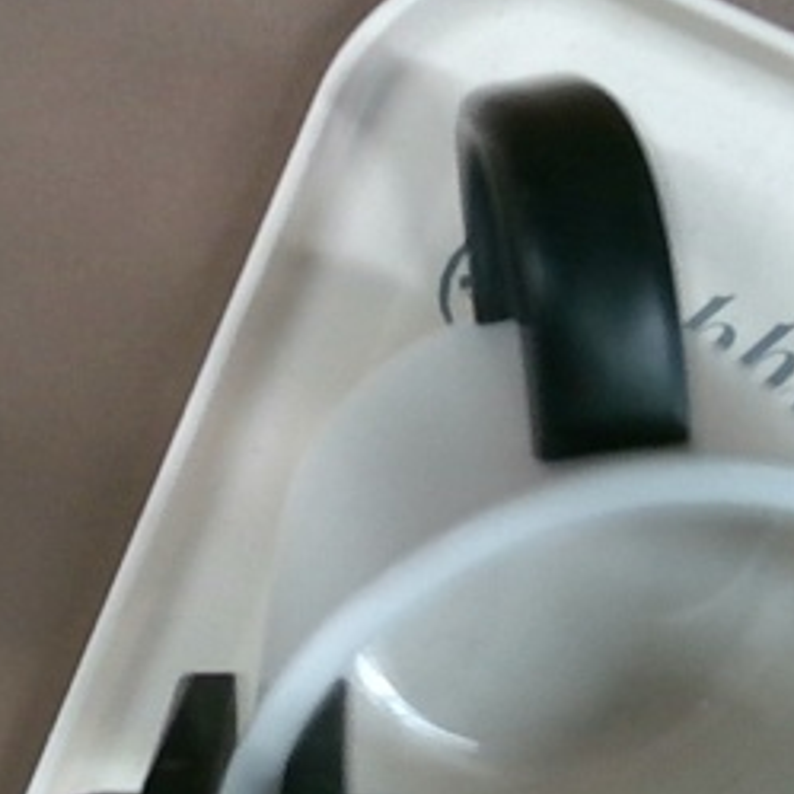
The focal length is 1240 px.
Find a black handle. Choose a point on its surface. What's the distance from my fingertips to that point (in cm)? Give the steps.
Where the fingertips would meet: at (257, 793), depth ≈ 16.4 cm
Black handle: at (569, 256), depth ≈ 11.8 cm
Forward = object depth − fingertip depth = 11.8 − 16.4 = -4.6 cm
Right of the fingertips ≈ 3.3 cm
Down from the fingertips ≈ -6.9 cm
Distance = √(forward² + right² + down²) = √((-4.6)² + 3.3² + (-6.9)²) = 8.9 cm
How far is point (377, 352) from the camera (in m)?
0.192
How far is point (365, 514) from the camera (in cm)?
14.1
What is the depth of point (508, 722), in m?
0.196
